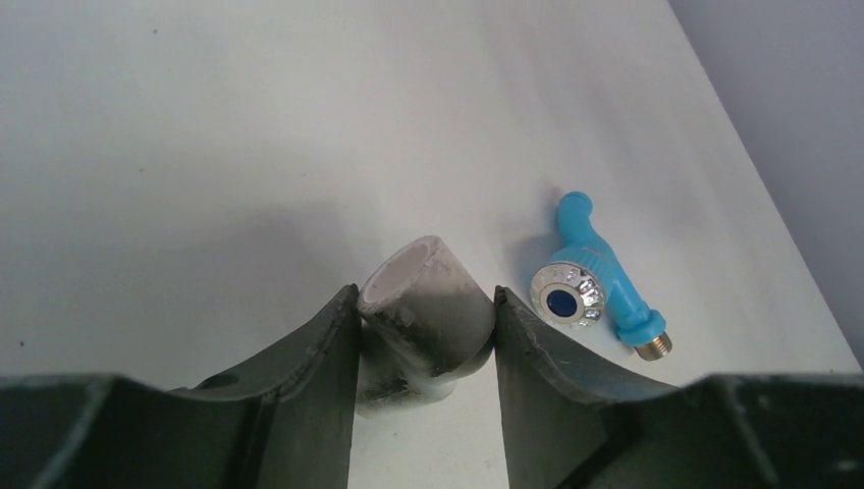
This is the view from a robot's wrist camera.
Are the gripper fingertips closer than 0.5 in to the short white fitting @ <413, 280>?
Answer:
no
